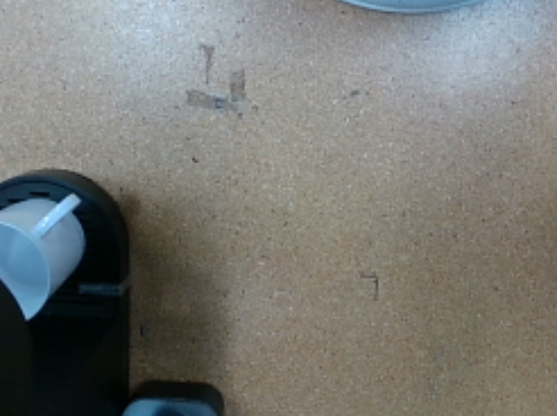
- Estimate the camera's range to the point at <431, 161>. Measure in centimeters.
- around 53.2 centimeters
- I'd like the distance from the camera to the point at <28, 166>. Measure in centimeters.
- around 54.8 centimeters
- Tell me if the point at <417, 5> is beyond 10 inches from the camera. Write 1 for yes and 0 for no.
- 1
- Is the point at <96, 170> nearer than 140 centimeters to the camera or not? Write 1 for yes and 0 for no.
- 1
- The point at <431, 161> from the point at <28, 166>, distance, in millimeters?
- around 313 millimeters
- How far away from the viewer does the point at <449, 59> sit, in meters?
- around 0.515 meters
